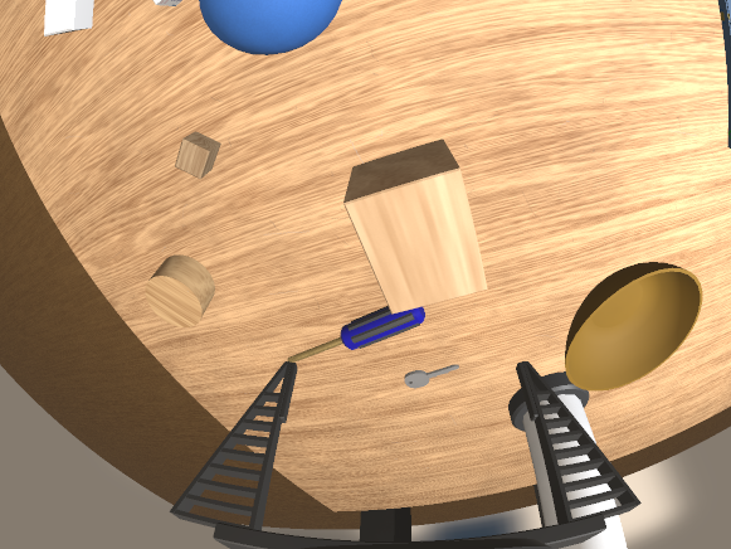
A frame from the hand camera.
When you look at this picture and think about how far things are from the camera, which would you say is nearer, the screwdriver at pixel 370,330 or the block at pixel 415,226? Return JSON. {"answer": "block"}
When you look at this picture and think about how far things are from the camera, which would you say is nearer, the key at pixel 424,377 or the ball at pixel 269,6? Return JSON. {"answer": "ball"}
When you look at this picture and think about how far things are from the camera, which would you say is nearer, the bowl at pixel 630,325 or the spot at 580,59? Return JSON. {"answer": "spot at 580,59"}
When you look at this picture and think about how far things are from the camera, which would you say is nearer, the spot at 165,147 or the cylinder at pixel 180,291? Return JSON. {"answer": "spot at 165,147"}
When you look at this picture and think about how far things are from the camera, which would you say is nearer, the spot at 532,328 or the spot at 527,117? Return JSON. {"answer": "spot at 527,117"}
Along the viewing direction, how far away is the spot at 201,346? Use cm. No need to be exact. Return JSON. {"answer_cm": 31}
